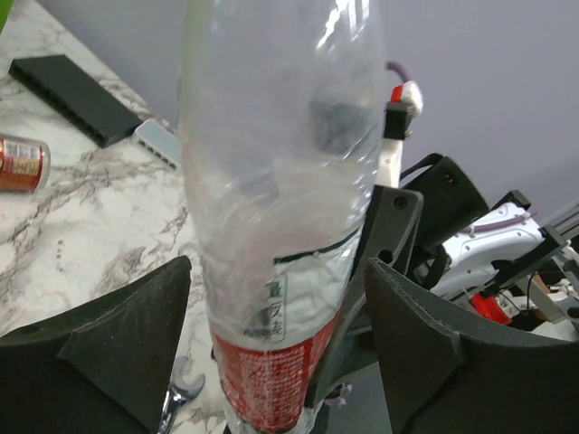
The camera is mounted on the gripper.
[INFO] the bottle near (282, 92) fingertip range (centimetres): 8.0
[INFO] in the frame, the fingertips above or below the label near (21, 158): below
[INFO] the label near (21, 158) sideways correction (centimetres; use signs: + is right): -27.8
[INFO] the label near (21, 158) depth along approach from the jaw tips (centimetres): 20.6
